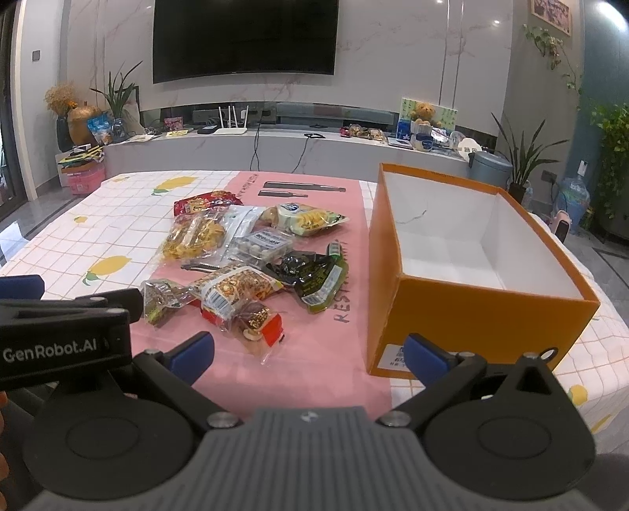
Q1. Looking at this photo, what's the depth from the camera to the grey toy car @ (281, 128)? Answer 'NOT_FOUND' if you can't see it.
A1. NOT_FOUND

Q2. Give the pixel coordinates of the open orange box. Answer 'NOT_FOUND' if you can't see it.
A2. (472, 307)

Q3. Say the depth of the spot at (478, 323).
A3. 198 millimetres

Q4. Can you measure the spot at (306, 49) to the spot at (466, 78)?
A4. 1041 millimetres

